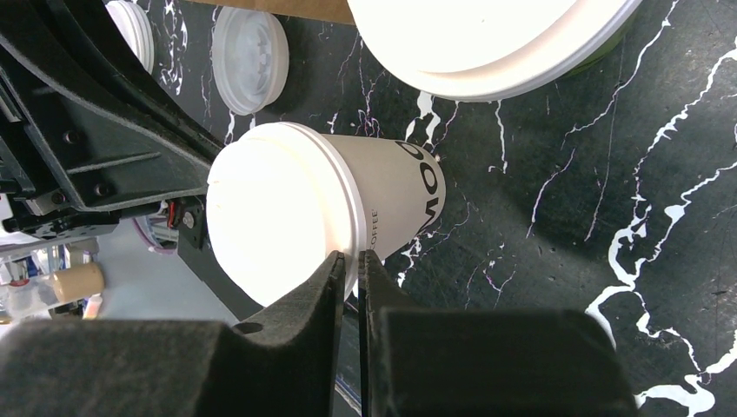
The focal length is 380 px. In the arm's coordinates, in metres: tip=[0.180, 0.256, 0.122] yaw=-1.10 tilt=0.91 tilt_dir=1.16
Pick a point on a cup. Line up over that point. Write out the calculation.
Cup: pixel (315, 195)
Where the gripper would land: (468, 210)
Gap right in the image ≈ -0.016 m
Gap up in the image ≈ 0.024 m
Image right, in the arm's axes = (cos(yaw), sin(yaw)) = (cos(-1.10), sin(-1.10)) = (0.454, -0.891)
Image up, in the arm's axes = (-sin(yaw), cos(yaw)) = (0.891, 0.454)
Move = gap right · image right + gap up · image up = -0.016 · (0.454, -0.891) + 0.024 · (0.891, 0.454) = (0.014, 0.025) m
Goal = tip + move = (0.180, 0.256) + (0.014, 0.025) = (0.194, 0.281) m
Length of the move = √(0.014² + 0.025²) = 0.029 m
Lined up to begin with (within 0.02 m)? 0.029 ≥ 0.02, so no
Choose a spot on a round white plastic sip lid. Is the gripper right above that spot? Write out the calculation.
Round white plastic sip lid: pixel (249, 38)
Where the gripper would land: (468, 210)
Gap right in the image ≈ -0.197 m
Gap up in the image ≈ 0.125 m
Image right, in the arm's axes = (cos(yaw), sin(yaw)) = (cos(-1.10), sin(-1.10)) = (0.454, -0.891)
Image up, in the arm's axes = (-sin(yaw), cos(yaw)) = (0.891, 0.454)
Move = gap right · image right + gap up · image up = -0.197 · (0.454, -0.891) + 0.125 · (0.891, 0.454) = (0.022, 0.232) m
Goal = tip + move = (0.180, 0.256) + (0.022, 0.232) = (0.202, 0.488) m
Length of the move = √(0.022² + 0.232²) = 0.233 m
Lined up (within 0.02 m)? 0.233 ≥ 0.02, so no
